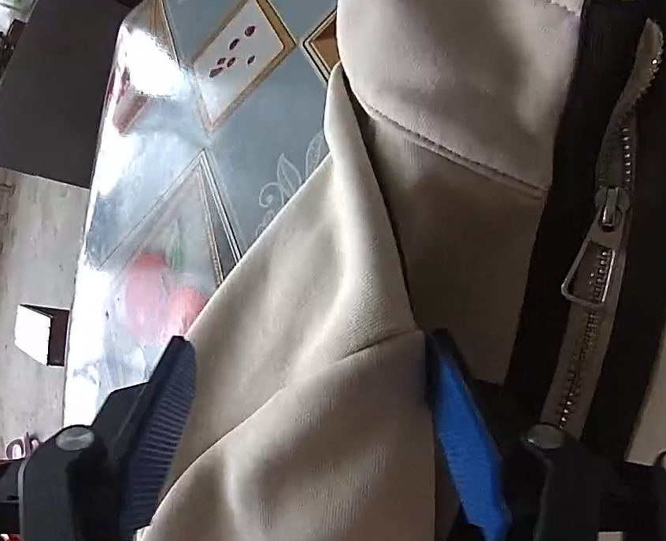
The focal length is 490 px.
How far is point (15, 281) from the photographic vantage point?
5.895ft

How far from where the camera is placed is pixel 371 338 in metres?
0.122

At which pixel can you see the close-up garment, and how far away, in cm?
(309, 453), 12.0 cm

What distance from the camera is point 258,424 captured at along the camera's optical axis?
5.13 inches

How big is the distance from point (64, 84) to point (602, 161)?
1365 mm

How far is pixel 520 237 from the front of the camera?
0.123 meters

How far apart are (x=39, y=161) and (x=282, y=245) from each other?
4.372 ft

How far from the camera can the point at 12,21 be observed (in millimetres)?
943

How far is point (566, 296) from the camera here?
0.115 metres

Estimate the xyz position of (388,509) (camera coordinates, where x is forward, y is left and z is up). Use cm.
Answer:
(11.7, -1.5, -6.3)

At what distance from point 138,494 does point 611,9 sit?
0.140 metres

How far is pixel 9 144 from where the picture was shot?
1080mm

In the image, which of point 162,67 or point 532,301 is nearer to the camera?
point 532,301

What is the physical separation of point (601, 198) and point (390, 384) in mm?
71

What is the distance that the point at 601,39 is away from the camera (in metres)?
0.090

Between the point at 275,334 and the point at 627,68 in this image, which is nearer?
the point at 627,68

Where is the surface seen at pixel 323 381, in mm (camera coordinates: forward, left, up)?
(120, 2, -28)

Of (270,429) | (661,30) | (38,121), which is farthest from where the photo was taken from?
(38,121)
